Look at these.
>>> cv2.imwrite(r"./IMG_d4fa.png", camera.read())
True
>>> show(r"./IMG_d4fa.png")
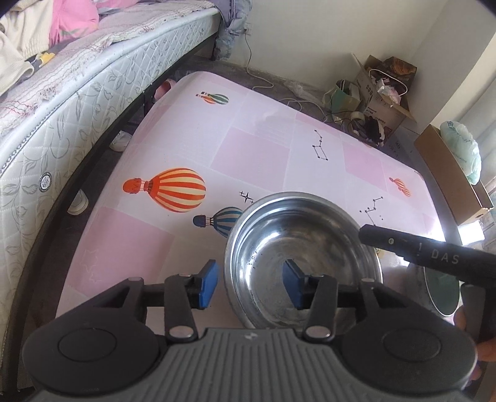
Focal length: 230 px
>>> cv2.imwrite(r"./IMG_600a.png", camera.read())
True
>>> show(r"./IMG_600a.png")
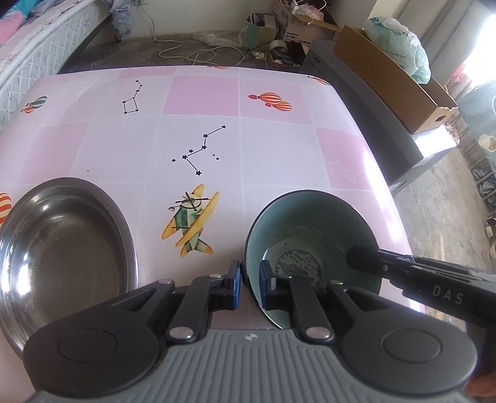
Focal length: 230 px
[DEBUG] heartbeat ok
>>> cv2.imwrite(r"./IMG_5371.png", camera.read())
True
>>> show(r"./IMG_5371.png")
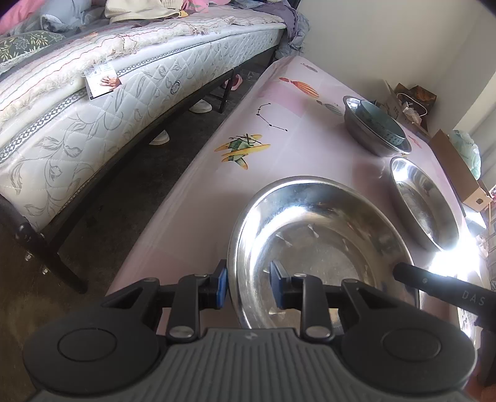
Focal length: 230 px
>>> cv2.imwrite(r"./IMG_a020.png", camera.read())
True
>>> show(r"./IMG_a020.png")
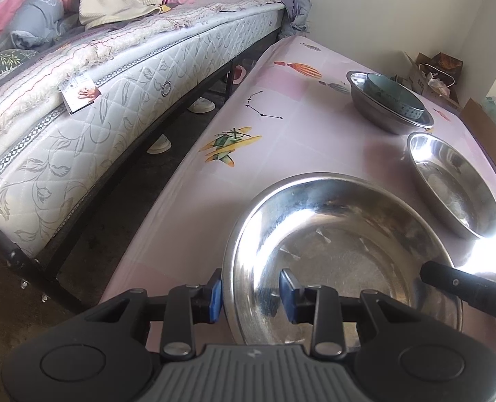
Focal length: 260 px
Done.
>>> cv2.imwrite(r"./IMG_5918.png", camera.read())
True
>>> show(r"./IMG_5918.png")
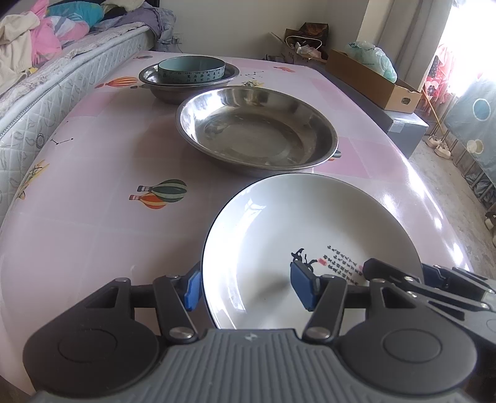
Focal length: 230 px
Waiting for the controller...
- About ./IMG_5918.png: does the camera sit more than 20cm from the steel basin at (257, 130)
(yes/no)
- yes
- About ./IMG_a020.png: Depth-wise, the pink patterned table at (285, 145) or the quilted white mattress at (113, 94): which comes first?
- The pink patterned table is in front.
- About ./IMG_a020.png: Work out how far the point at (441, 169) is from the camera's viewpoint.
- I'd estimate 31.9cm.
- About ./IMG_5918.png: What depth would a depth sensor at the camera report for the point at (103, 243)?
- 17.0cm from the camera.
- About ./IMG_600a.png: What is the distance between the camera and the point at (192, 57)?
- Somewhere near 107.3cm.
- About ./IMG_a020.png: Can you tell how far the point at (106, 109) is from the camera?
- 41.3cm from the camera.
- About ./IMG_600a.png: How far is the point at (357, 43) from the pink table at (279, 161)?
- Looks like 57.4cm.
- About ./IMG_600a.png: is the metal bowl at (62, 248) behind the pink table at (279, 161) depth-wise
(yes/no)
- no
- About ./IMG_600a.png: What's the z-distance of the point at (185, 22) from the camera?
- 111.6cm from the camera.
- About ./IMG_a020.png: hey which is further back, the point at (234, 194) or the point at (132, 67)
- the point at (132, 67)
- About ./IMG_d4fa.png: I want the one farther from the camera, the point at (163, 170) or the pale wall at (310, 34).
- That's the pale wall at (310, 34).
